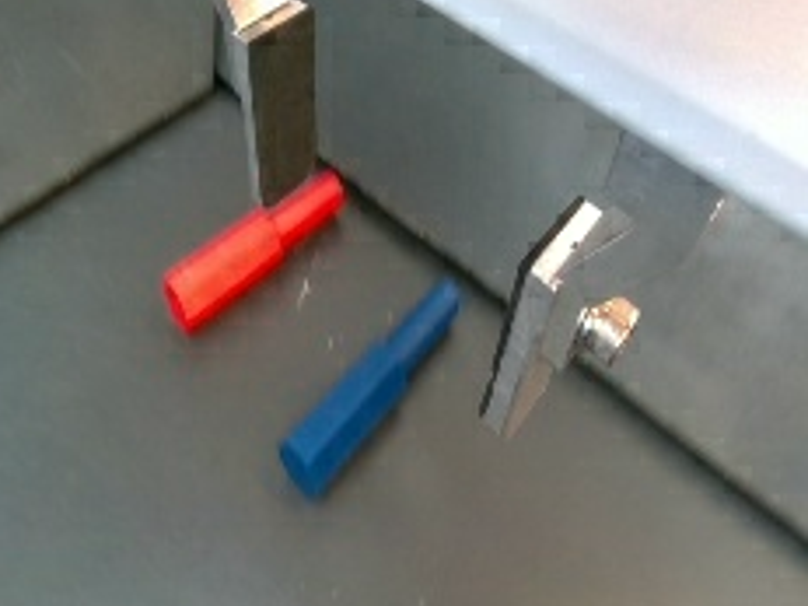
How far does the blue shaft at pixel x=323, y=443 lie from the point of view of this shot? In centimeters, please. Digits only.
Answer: 20.8
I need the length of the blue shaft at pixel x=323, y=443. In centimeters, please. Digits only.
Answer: 10.1
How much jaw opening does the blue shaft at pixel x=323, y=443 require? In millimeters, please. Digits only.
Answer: 22
